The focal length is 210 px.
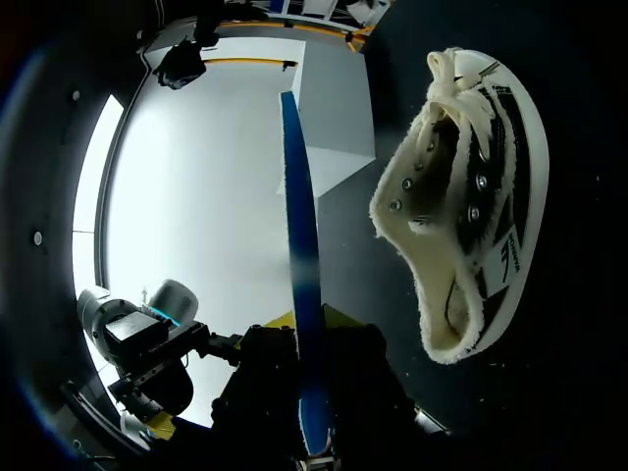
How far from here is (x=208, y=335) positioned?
0.183m

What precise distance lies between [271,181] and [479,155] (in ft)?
5.096

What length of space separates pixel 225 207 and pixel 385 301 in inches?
56.27

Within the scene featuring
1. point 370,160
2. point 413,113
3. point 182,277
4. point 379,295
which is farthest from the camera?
point 182,277

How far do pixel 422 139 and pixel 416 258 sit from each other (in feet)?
0.287

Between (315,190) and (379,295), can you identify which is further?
(315,190)

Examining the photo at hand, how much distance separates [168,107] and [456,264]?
2192mm

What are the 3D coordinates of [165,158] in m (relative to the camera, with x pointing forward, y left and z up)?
(1.309, 1.228, 0.609)

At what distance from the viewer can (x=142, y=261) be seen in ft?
4.104

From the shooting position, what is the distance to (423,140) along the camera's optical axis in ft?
0.388

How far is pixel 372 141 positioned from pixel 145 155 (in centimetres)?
187.7

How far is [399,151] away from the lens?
12.8 cm

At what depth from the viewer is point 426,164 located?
0.421 feet

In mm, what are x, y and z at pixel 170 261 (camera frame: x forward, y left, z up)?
(1332, 1127, -231)

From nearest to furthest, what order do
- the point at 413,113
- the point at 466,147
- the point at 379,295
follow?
the point at 466,147 → the point at 413,113 → the point at 379,295

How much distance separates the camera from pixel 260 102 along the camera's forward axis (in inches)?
58.54

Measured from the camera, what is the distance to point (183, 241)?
4.485ft

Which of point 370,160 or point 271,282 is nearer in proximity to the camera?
point 370,160

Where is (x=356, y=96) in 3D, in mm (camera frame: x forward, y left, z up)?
(329, -82, 260)

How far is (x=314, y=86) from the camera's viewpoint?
0.309 metres

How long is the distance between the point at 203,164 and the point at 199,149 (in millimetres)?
141

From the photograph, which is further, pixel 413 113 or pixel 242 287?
pixel 242 287

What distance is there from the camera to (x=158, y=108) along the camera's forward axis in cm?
126.6
